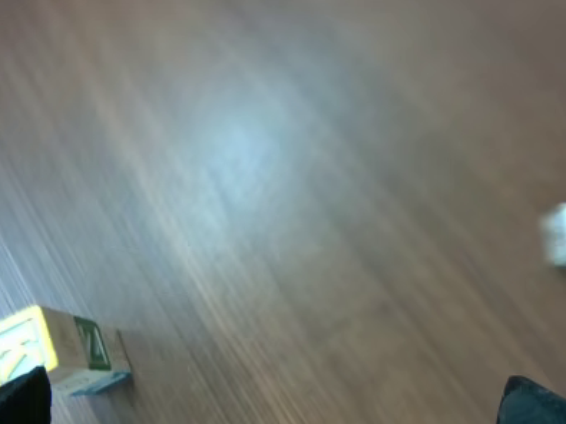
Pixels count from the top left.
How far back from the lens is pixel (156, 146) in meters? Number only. 0.330
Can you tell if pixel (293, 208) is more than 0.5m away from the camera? no
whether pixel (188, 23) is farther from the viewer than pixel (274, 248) yes
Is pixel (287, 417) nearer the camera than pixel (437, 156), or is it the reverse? pixel (287, 417)
